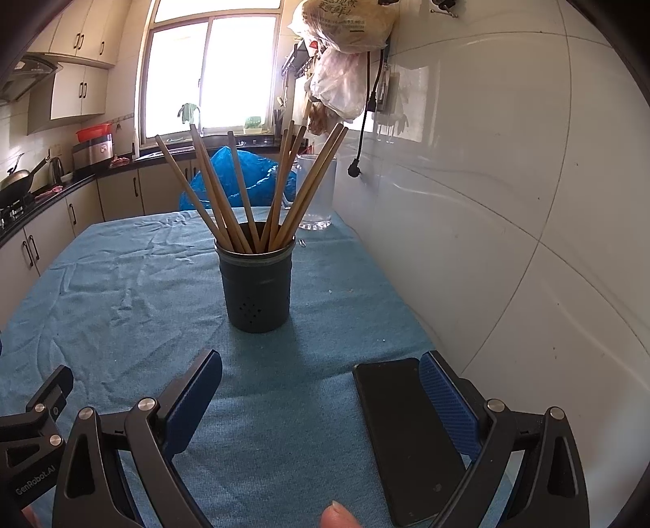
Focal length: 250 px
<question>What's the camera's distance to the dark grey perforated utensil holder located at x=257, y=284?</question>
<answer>around 22.8 centimeters</answer>
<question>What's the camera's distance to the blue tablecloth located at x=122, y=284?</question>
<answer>around 29.7 centimeters</answer>
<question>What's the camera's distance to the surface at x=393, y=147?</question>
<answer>around 50.2 centimeters</answer>
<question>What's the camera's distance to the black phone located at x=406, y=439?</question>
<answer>around 16.7 centimeters</answer>
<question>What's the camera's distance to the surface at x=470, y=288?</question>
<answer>around 34.2 centimeters</answer>
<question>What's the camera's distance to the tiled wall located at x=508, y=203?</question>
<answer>around 25.1 centimeters</answer>
